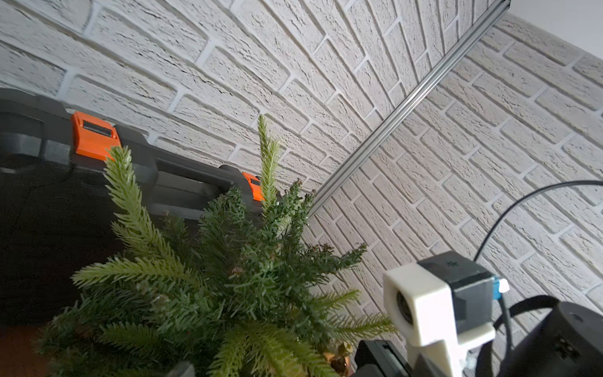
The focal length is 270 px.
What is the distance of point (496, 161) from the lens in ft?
2.327

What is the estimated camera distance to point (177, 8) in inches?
15.30

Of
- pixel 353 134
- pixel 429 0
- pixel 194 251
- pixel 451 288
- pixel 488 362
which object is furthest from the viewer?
pixel 353 134

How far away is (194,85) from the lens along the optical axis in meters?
0.471

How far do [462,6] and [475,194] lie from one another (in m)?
0.443

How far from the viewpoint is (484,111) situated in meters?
0.746

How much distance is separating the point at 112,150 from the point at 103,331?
0.498ft

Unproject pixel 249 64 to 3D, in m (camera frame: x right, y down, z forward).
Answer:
(-0.092, -0.203, 0.500)

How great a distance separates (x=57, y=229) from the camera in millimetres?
258

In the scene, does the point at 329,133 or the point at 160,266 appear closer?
the point at 160,266

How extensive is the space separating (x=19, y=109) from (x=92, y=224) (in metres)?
0.106

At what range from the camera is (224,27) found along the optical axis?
437 mm

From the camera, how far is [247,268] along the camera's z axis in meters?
0.168

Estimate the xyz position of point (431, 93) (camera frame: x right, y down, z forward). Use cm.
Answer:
(39.6, -26.3, 83.4)

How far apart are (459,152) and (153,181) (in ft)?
2.533

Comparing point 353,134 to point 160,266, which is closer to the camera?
point 160,266

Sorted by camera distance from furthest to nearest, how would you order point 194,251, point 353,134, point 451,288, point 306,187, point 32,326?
point 306,187, point 353,134, point 32,326, point 194,251, point 451,288

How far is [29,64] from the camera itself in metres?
0.336

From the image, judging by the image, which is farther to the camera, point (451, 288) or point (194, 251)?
point (194, 251)

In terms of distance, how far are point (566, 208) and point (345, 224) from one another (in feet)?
1.848

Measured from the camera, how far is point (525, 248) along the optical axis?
2.109 ft

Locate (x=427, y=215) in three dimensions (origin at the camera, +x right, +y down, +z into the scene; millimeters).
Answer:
(373, 78, 779)

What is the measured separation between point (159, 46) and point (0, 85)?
0.184m
